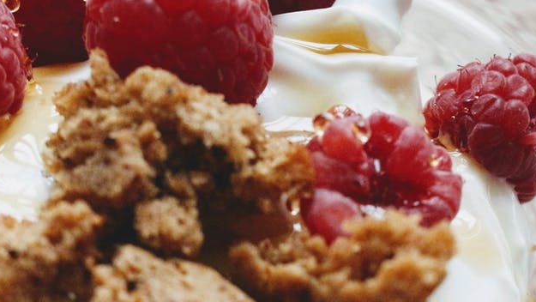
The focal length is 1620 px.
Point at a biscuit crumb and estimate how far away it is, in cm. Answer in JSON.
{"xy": [167, 156], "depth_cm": 16.1}
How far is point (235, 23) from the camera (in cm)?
16.8
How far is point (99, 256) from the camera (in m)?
0.156
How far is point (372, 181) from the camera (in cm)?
16.4
